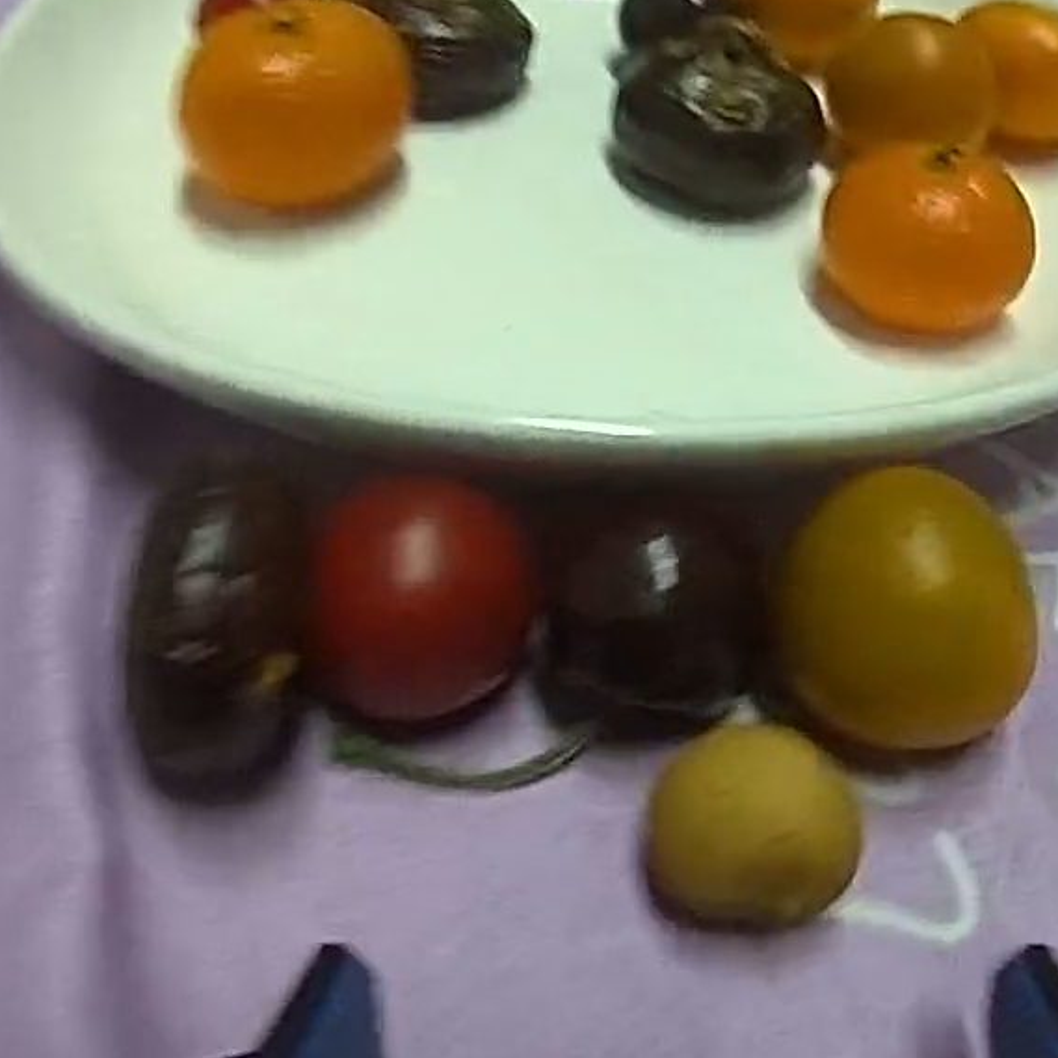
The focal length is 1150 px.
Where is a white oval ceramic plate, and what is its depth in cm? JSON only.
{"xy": [495, 324], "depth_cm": 18.4}
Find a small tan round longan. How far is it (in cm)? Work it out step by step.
Position in the image: (750, 826)
Edge pixels: (644, 818), (863, 836)
Span in the image = √((863 - 644)² + (836 - 818)²) = 220 px
Actual span ≈ 2.5 cm
Distance = focal length · actual span / span in the image = 1150 · 2.5 / 220 = 13.1 cm
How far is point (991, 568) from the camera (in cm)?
13.8
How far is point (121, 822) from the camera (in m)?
0.133
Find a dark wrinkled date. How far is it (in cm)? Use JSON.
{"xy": [216, 631], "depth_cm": 11.8}
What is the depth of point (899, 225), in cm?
17.9
